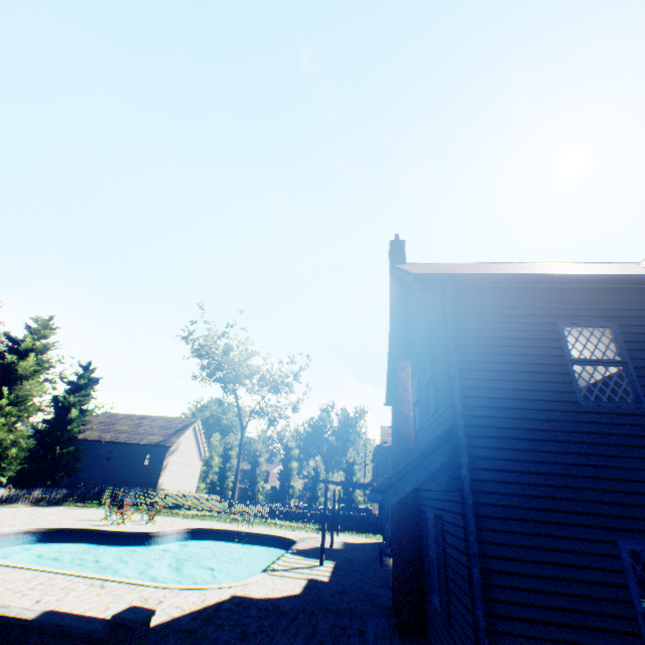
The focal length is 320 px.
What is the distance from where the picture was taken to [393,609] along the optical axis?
29.0ft

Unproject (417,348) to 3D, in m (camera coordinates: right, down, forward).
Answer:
(2.79, 0.75, 9.45)

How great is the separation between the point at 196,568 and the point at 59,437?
19218mm

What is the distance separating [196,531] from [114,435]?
30.2 m

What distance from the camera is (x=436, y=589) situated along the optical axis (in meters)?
6.96

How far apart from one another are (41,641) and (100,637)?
0.90m

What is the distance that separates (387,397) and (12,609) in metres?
13.3

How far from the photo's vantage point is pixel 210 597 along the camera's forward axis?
28.6 ft

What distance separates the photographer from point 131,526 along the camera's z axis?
722 inches

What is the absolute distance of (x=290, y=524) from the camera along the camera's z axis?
26.0m

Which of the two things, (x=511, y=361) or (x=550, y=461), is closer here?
(x=550, y=461)

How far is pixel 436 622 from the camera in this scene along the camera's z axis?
251 inches

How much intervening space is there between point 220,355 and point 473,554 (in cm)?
4376

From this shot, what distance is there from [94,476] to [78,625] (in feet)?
149

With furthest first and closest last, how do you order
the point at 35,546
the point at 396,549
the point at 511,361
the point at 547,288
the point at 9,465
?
1. the point at 9,465
2. the point at 35,546
3. the point at 396,549
4. the point at 547,288
5. the point at 511,361

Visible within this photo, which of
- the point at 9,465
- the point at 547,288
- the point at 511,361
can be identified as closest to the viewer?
the point at 511,361

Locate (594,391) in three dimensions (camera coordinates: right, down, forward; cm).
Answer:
(899, 228, 1067)

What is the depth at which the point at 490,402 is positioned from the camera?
5.65m

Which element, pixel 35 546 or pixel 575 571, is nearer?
pixel 575 571

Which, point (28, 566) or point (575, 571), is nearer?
point (575, 571)

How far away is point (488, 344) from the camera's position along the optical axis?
613cm

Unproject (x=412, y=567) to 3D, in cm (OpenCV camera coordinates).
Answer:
(223, 606, 796)

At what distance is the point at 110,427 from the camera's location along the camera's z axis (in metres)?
44.7
